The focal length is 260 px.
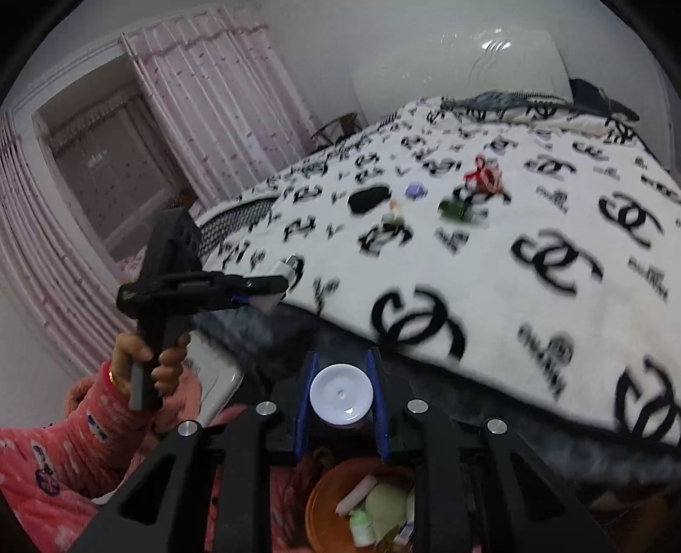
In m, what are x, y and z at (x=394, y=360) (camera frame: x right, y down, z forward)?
(0.050, 0.063, 0.244)

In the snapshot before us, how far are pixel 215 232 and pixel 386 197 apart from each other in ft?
1.674

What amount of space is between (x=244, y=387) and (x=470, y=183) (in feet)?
2.240

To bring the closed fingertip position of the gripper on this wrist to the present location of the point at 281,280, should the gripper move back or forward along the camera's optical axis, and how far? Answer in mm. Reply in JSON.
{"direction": "forward", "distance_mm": 119}

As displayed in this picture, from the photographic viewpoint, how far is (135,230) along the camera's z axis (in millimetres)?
1744

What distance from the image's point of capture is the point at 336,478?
1.391 ft

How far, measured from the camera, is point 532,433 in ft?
0.462

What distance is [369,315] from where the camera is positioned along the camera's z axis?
0.296m

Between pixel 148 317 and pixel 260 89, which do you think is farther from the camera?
pixel 260 89

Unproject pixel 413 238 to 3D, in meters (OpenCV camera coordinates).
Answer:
(0.105, -0.085, 0.374)

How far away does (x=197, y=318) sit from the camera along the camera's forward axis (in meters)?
0.672

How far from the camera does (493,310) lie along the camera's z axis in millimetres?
221

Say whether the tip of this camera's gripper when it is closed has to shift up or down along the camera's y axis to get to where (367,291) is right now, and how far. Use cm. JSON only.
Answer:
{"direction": "up", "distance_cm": 4.2}

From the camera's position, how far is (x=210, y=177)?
1.594 metres

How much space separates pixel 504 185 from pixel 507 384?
0.358m

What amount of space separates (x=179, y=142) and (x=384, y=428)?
1995 millimetres

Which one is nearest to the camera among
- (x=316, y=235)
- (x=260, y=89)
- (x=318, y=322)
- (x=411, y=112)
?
(x=318, y=322)

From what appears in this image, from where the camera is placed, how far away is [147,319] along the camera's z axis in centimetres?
19.9

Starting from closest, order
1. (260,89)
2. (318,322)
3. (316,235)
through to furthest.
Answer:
(318,322) < (316,235) < (260,89)

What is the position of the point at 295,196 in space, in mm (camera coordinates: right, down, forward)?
(-146, -301, 749)

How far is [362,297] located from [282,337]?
124 millimetres

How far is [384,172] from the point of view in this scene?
68.6 centimetres

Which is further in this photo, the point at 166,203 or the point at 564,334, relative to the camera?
the point at 166,203

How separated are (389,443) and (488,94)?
1458 mm

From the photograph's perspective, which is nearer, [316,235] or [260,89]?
[316,235]

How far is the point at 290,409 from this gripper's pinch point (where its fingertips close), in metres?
0.050

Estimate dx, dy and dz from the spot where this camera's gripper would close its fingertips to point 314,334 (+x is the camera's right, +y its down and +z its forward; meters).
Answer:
(-0.037, 0.011, 0.190)
